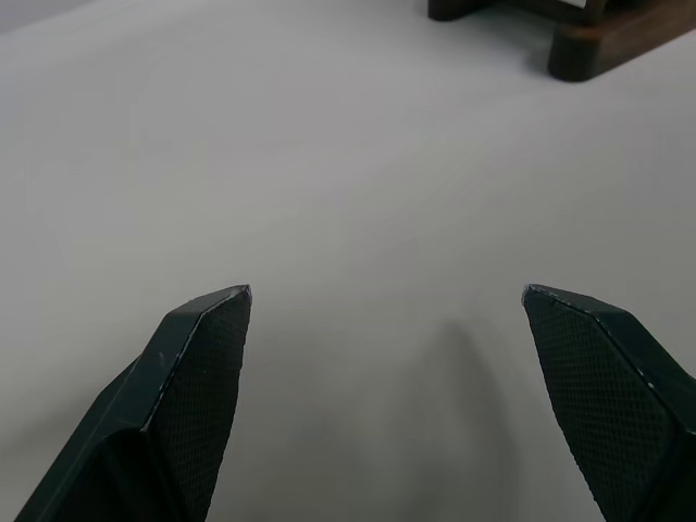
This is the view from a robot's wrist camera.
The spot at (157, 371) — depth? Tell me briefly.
About 6.3 centimetres from the camera.
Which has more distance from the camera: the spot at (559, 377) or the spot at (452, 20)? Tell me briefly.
The spot at (452, 20), it's more distant.
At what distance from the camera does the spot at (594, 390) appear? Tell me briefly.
About 7.3 centimetres.
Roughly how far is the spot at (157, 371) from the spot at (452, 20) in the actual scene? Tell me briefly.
The distance is about 25.6 centimetres.
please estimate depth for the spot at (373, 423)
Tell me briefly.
The spot at (373, 423) sits about 10.5 centimetres away.
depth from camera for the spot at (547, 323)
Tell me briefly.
Estimated at 9.0 centimetres.
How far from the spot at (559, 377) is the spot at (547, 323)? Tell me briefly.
Roughly 1.1 centimetres.
